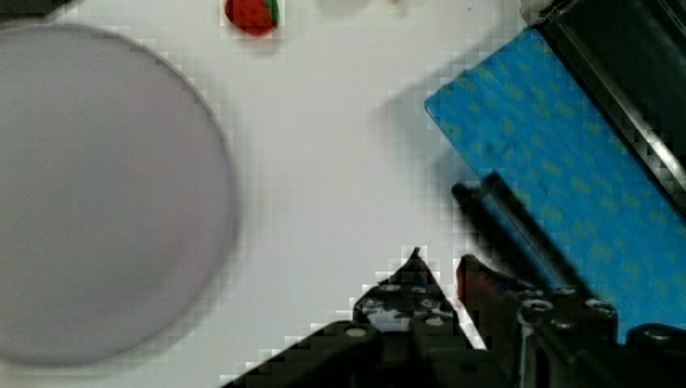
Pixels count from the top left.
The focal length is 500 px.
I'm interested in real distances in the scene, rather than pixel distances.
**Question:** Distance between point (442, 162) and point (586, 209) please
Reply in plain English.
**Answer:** A straight line from point (442, 162) to point (586, 209) would be 109 millimeters long.

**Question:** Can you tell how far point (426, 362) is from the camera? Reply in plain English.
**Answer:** From where the picture was taken, point (426, 362) is about 86 millimeters away.

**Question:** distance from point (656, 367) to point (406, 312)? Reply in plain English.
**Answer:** The Euclidean distance from point (656, 367) to point (406, 312) measures 51 millimeters.

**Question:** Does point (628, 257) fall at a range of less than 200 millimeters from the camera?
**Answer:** No

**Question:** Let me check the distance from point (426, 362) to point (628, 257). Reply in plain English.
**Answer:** Point (426, 362) and point (628, 257) are 336 millimeters apart.

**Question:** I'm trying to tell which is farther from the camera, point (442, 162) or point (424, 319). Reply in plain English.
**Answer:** Of point (442, 162) and point (424, 319), the one sitting further away is point (442, 162).

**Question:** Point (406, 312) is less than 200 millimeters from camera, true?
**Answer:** Yes

